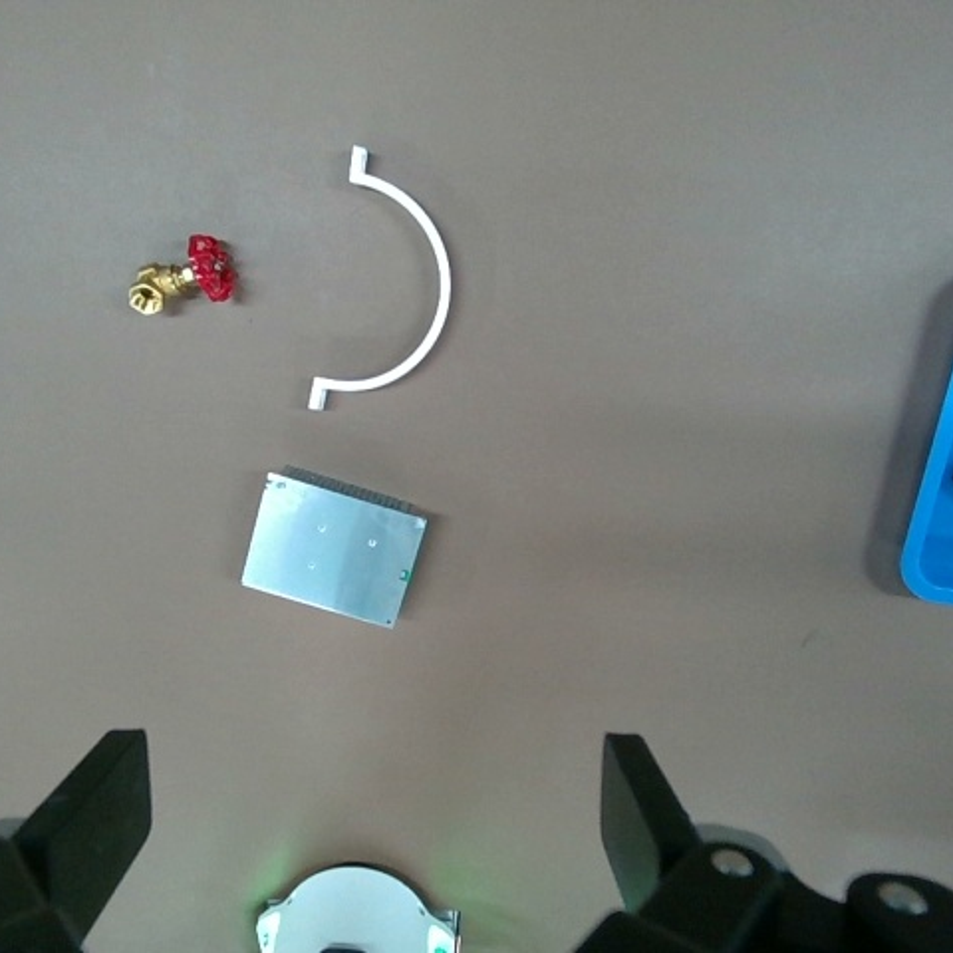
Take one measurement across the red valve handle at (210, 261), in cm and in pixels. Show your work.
True span: about 4.9 cm
Edges: (201, 234), (223, 300)
Apparent span = sqrt((223 - 201)^2 + (300 - 234)^2) = 70 px
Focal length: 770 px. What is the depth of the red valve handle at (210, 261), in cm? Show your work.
Distance from the camera = focal length * true span / apparent span = 770 * 4.9 / 70 = 53.9 cm
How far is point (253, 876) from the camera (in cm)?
73.7
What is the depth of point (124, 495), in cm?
65.0
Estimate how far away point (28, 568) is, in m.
0.669
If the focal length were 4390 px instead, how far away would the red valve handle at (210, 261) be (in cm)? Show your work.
Distance from the camera = focal length * true span / apparent span = 4390 * 4.9 / 70 = 307.3 cm
